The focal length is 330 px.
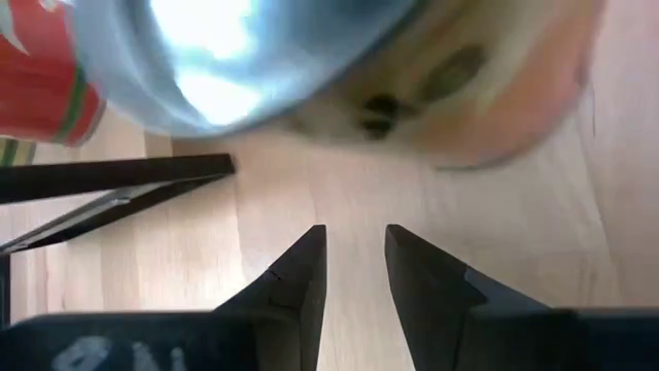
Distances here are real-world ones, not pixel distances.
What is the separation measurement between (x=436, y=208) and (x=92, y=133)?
15.4 cm

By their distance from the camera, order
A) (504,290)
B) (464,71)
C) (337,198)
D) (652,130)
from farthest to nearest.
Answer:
(337,198)
(464,71)
(652,130)
(504,290)

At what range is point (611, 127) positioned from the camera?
0.09m

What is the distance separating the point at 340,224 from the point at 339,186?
0.01 m

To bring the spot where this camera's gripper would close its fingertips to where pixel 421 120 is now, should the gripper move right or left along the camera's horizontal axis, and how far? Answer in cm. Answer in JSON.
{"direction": "right", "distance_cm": 2.2}

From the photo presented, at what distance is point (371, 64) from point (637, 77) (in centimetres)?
7.9

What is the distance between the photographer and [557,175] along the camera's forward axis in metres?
0.10

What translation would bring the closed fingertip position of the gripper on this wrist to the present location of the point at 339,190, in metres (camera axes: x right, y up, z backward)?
(-0.007, 0.016, -0.024)

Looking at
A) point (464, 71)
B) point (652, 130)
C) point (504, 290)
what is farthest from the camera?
point (464, 71)

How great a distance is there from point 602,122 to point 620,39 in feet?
0.07

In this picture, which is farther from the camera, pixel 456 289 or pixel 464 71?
pixel 464 71

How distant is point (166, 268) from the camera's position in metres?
0.19

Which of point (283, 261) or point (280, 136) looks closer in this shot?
point (283, 261)

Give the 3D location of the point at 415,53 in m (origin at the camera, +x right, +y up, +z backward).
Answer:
(0.031, 0.047, -0.119)

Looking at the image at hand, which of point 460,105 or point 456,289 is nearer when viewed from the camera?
point 456,289

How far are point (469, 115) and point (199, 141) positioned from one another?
0.14 m

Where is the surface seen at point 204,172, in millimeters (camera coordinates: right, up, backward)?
(-56, 5, -148)

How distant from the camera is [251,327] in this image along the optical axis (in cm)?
3.3

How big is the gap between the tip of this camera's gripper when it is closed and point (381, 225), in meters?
0.02

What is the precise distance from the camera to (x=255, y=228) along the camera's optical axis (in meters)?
0.16

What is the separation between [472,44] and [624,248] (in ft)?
0.24

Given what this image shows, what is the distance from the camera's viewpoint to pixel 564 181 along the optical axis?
0.308 ft

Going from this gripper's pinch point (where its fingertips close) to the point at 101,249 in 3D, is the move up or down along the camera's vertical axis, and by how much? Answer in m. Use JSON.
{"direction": "down", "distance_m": 0.029}

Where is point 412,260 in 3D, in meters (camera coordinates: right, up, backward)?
(0.020, -0.019, -0.082)

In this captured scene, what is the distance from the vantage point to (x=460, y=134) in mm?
110

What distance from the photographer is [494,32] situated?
10.5 cm

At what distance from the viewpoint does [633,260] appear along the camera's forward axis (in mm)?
85
